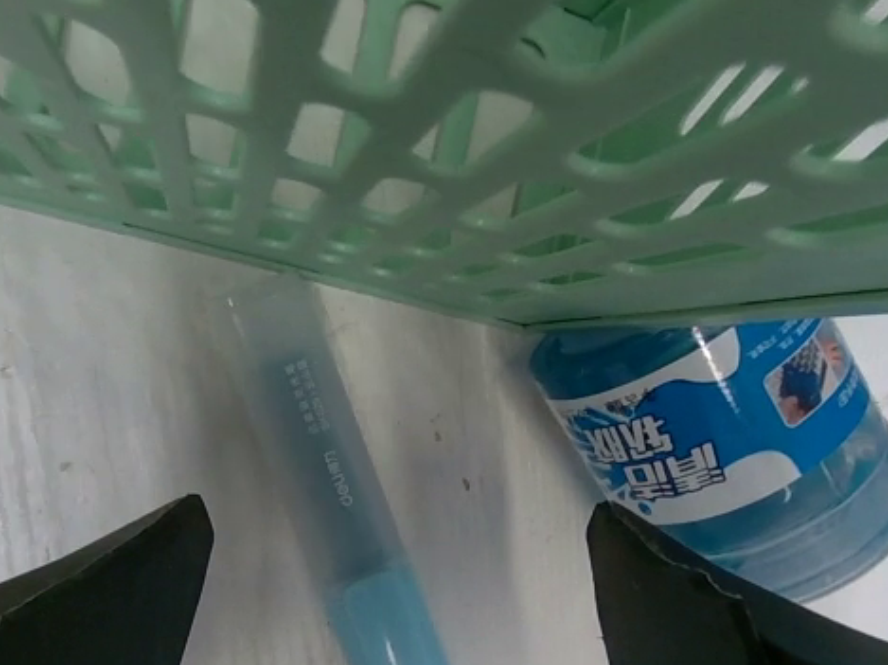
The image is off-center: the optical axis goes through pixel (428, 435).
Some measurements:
Prompt: From the gripper's fingertips, what is the position of the pale blue tube, in inches? Axes: x right, y up, z forward.
Response: (-1.0, 1.3, 0.8)

Prompt: How is the blue bottle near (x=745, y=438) positioned relative to the gripper's fingertips? Answer with x, y, z in inches, where the camera axes are x right, y up, z forward.
Response: (2.7, 0.6, -0.1)

